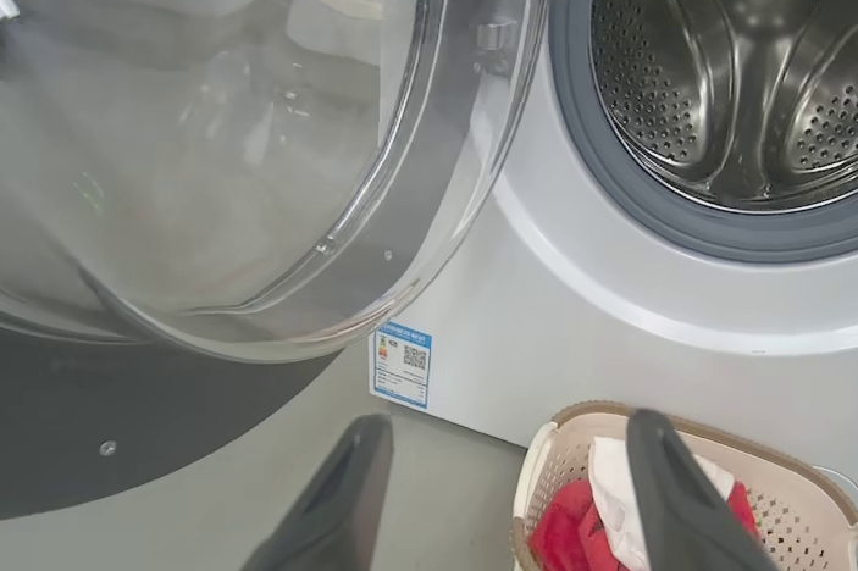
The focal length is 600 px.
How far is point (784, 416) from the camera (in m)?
0.537
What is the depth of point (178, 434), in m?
0.296
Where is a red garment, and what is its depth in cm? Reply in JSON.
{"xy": [570, 543], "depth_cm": 50.5}
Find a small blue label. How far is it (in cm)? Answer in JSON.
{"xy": [402, 348], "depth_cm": 62.9}
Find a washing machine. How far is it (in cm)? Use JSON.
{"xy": [857, 244], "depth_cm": 45.0}
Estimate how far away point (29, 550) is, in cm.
50.3
